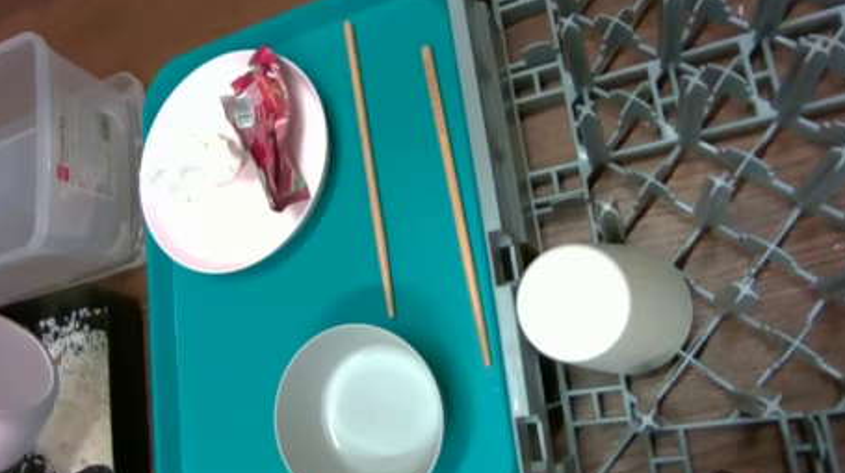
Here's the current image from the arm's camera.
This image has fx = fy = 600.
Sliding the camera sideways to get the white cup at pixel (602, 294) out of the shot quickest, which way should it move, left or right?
Left.
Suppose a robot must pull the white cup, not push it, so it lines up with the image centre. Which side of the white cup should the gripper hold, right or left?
Left.
